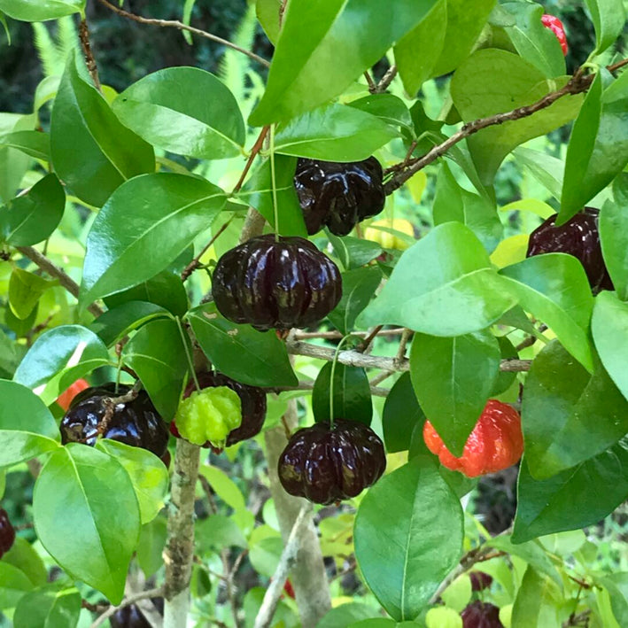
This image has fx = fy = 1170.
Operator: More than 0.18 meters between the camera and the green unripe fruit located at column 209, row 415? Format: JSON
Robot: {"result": true}
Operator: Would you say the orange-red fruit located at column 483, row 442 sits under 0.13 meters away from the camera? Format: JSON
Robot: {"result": false}
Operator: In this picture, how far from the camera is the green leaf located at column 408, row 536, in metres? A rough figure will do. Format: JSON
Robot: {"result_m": 0.27}
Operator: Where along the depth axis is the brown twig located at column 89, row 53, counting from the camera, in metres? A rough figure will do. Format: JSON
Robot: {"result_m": 0.29}
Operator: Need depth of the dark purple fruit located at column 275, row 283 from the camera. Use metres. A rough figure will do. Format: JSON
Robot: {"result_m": 0.25}
